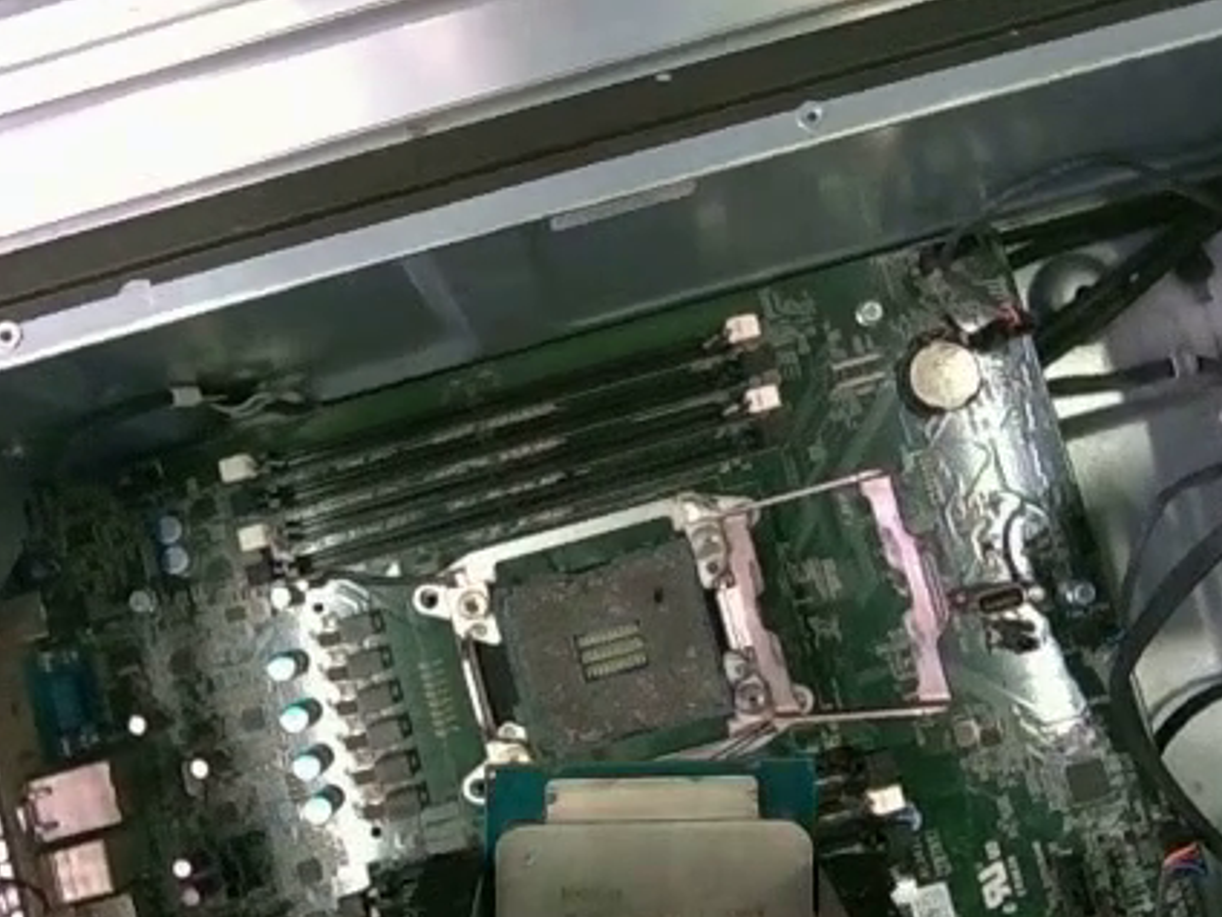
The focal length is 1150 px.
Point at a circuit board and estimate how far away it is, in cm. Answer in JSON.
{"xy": [289, 630], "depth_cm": 33.2}
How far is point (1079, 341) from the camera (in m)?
0.345
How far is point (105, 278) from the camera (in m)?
0.189
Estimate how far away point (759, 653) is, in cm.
32.1
